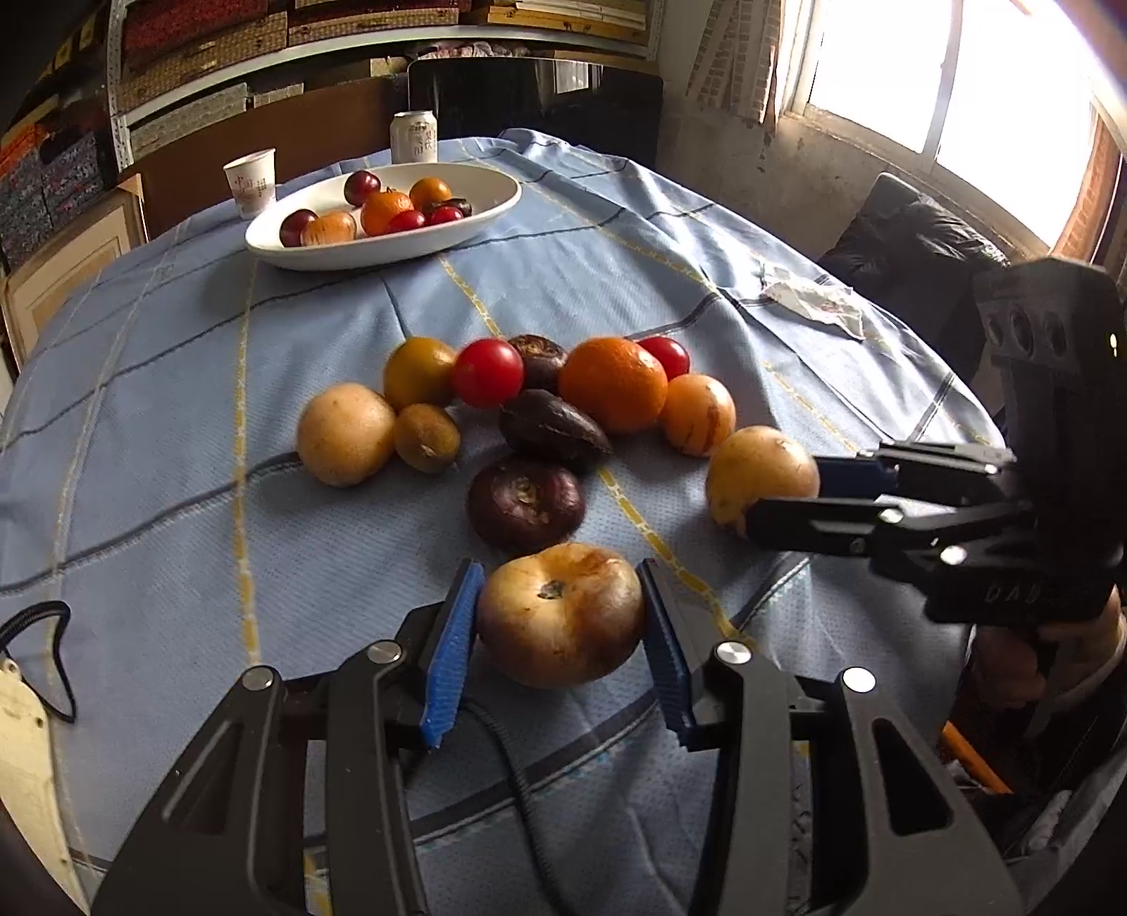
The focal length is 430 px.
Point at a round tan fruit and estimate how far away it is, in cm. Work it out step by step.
Location: (557, 611)
Edge pixels: (483, 644), (640, 589)
Span in the image = √((640 - 483)² + (644 - 589)²) = 166 px
Actual span ≈ 4.2 cm
Depth = focal length · actual span / span in the image = 430 · 4.2 / 166 = 10.9 cm
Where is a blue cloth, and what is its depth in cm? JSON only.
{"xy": [604, 252], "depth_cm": 33.2}
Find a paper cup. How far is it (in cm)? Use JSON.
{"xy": [252, 173], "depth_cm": 34.1}
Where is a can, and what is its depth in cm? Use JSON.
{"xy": [413, 128], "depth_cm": 42.0}
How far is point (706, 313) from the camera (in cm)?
26.7
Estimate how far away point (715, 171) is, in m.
1.301
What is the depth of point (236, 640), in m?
0.120
